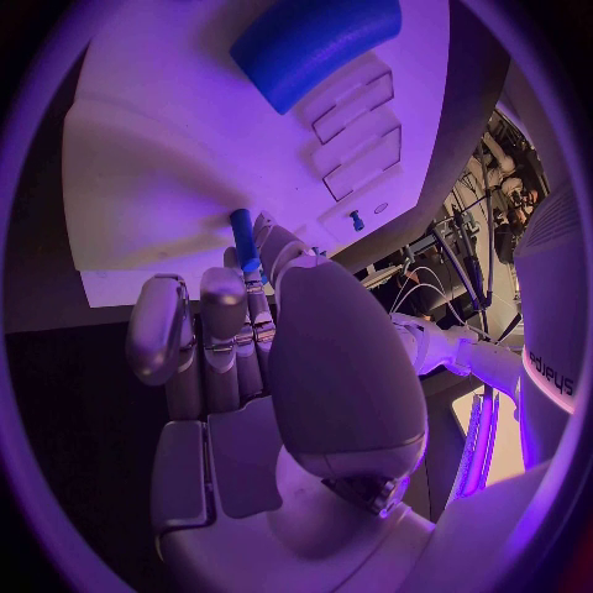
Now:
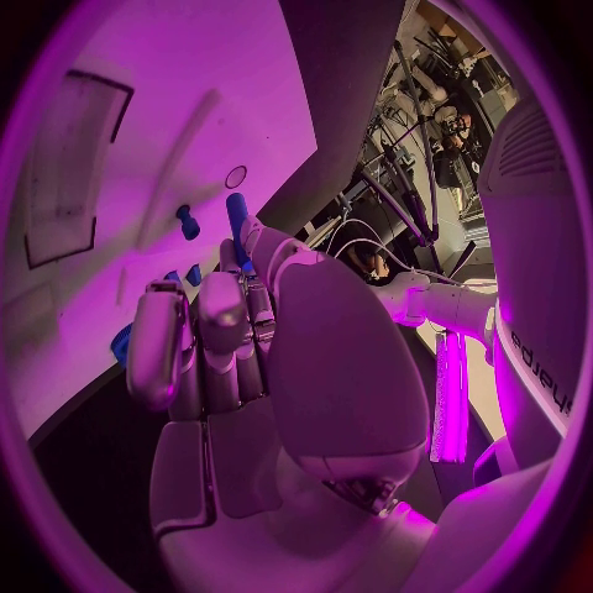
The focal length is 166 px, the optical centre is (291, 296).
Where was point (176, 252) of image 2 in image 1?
[326, 234]
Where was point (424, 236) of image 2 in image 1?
[478, 300]
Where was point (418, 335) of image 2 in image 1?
[453, 412]
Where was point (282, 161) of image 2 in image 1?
[397, 206]
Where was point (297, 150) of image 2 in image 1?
[407, 202]
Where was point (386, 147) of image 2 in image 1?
[455, 212]
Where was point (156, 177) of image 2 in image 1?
[358, 185]
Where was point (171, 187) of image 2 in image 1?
[361, 194]
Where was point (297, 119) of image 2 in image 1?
[415, 184]
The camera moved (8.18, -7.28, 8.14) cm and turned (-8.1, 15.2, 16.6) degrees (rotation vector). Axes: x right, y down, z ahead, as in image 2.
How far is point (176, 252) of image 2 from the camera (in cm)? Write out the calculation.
Same point in image 1: (326, 234)
Lens distortion: too large to triangulate
Depth by eye ≈ 14.4 cm
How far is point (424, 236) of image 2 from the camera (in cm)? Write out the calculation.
Same point in image 1: (478, 300)
Lens distortion: too large to triangulate
Depth by eye ≈ 50.6 cm
